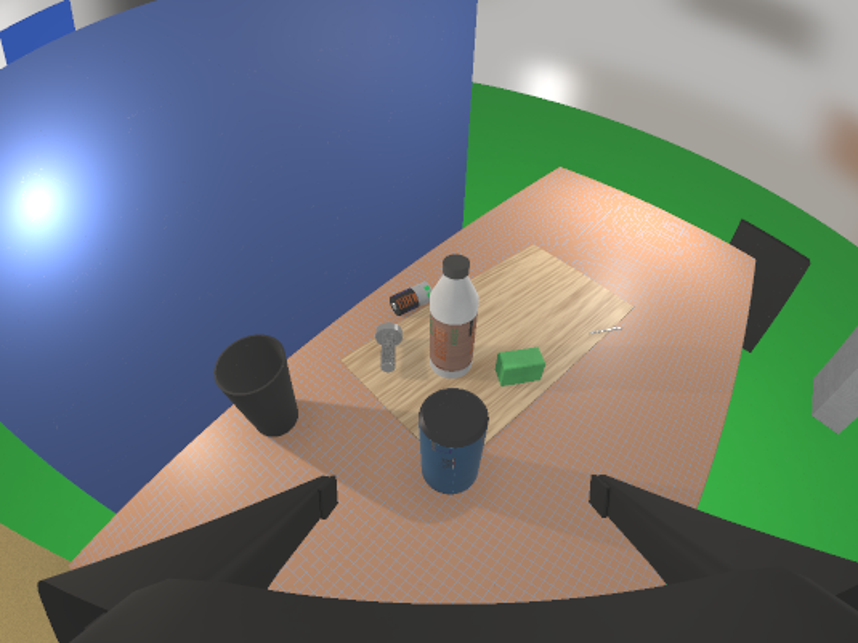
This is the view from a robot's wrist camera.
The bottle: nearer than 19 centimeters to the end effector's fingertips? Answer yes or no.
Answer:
no
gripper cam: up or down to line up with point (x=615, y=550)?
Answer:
down
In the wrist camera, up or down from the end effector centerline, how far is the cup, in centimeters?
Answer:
1.7 centimeters up
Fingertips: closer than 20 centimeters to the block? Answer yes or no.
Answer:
no
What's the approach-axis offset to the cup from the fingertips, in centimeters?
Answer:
36.1 centimeters
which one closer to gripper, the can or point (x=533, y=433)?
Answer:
the can
